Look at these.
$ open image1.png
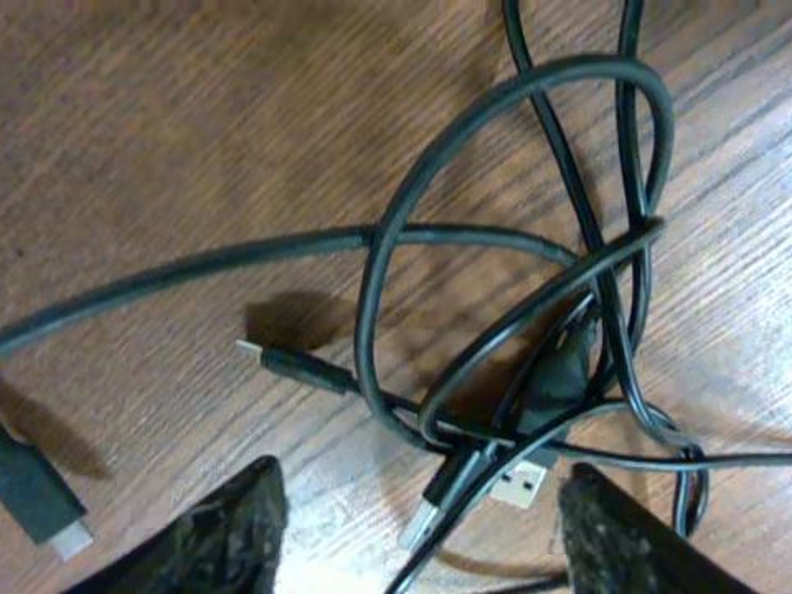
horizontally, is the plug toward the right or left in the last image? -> left
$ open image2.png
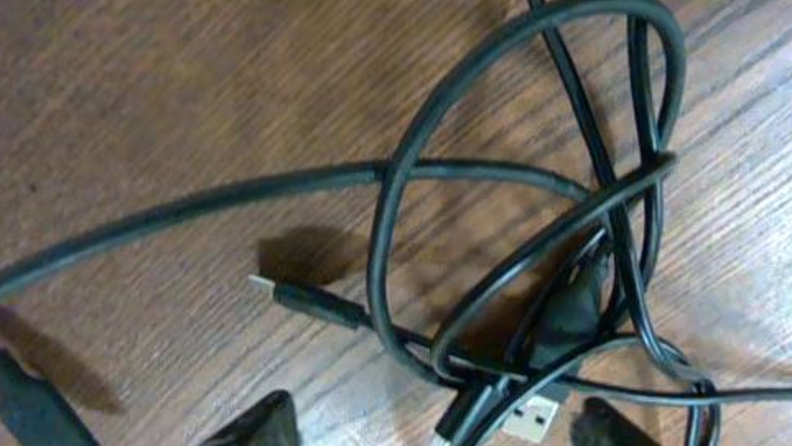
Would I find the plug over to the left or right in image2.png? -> left
